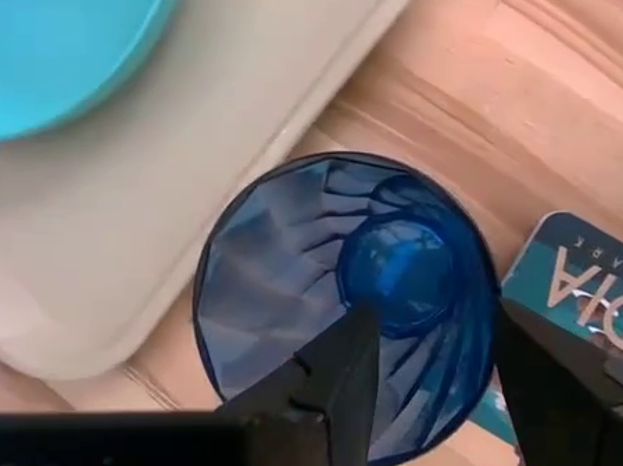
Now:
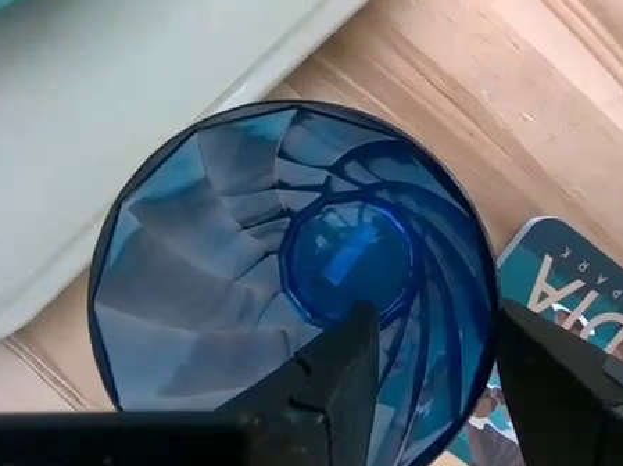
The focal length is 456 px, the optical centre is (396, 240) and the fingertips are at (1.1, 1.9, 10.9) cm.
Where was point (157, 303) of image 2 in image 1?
[243, 316]
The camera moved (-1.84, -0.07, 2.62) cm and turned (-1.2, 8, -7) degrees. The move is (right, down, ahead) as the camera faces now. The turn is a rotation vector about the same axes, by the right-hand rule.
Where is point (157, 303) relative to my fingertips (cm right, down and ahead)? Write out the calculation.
In image 1: (243, 316)
Lens distortion: too large to triangulate
Estimated depth ≈ 11.2 cm
Right of the camera = (x − centre x) × depth ÷ focal length = (157 − 396) × 11.2 ÷ 456 = -5.9 cm
Down from the camera = (y − centre y) × depth ÷ focal length = (303 − 240) × 11.2 ÷ 456 = 1.5 cm
Offset = (right, down, depth) − fingertips = (-5.9, 1.5, 11.2) − (1.1, 1.9, 10.9) = (-7.0, -0.4, 0.3) cm
Between the fingers? no
